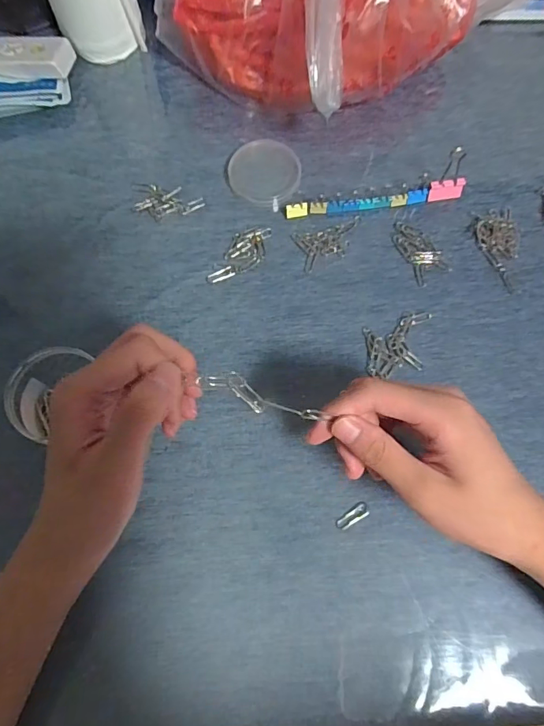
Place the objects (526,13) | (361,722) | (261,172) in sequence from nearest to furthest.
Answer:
(361,722), (261,172), (526,13)

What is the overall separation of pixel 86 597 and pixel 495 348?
37.0 cm

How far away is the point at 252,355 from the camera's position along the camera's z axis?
377 mm

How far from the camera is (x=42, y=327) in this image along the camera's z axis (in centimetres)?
38.6

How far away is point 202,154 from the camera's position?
0.445 m

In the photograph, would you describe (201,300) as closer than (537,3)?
Yes

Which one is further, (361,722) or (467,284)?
(467,284)

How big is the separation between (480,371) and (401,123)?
0.891 feet

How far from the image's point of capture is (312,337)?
0.383 m

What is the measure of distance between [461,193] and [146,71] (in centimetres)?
35.4

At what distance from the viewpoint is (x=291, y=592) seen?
0.321 metres

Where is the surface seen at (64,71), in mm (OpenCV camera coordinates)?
(-206, -290, 450)

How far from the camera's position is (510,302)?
397 mm

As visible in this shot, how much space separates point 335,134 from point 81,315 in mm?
305

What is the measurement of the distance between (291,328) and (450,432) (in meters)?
0.180

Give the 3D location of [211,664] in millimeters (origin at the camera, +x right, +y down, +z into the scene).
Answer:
(-41, 205, 307)

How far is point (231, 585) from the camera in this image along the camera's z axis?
1.061 feet

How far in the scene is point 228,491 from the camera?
0.343 meters

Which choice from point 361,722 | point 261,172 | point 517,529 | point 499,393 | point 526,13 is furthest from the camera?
point 526,13

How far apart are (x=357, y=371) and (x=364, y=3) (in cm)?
29.7

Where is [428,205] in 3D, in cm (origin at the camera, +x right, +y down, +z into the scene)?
(14.9, -15.0, 42.9)

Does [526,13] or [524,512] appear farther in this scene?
[526,13]

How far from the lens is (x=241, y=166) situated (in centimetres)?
43.0
